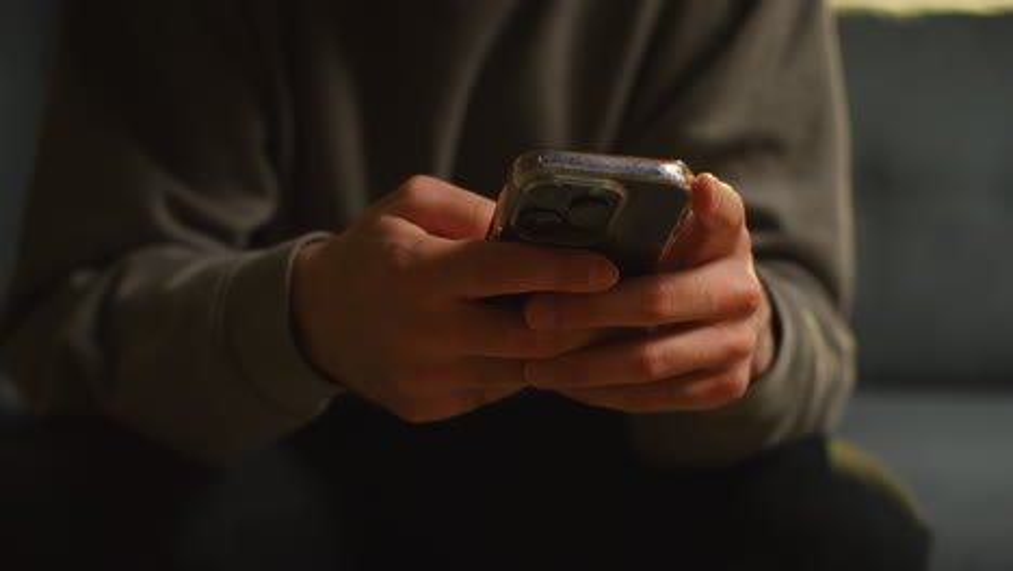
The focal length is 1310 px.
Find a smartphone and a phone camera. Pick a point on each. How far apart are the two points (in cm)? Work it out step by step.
Smartphone: pixel (596, 204), depth ≈ 51.7 cm
Phone camera: pixel (568, 215), depth ≈ 52.2 cm
Offset across the image ≈ 1.2 cm
Depth offset = 52.2 - 51.7 = 0.5 cm
Distance = √(offset across the image² + depth offset²) = √(1.2² + 0.5²) = 1.3 cm
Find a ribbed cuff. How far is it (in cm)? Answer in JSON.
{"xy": [273, 332], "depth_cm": 63.6}
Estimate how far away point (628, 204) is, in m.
0.52
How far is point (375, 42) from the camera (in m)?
0.77
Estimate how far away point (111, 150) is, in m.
0.75
